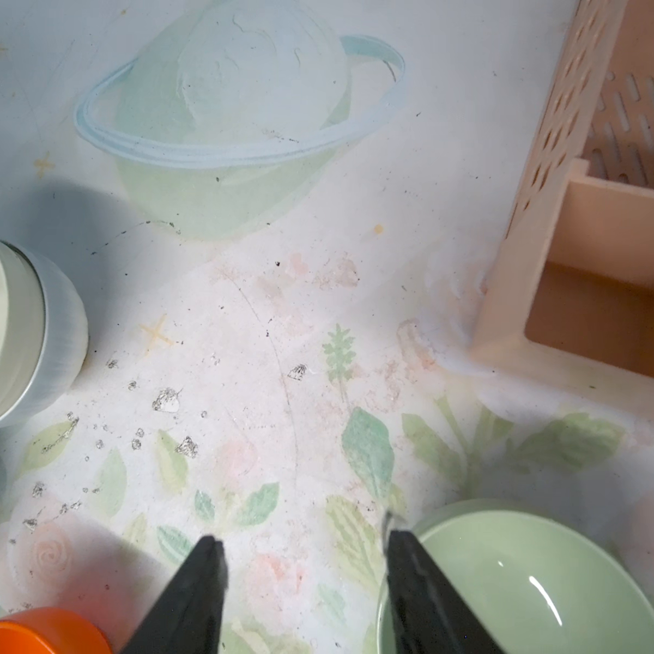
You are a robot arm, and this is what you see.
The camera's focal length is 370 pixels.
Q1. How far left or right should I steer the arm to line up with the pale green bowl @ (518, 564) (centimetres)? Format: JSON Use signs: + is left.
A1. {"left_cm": -12.8}

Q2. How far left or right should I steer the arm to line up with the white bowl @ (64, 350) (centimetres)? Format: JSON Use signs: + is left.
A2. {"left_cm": 15.3}

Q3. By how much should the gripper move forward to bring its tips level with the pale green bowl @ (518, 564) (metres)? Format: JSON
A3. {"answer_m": 0.073}

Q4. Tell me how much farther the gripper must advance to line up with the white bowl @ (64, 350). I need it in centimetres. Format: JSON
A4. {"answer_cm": 14.9}

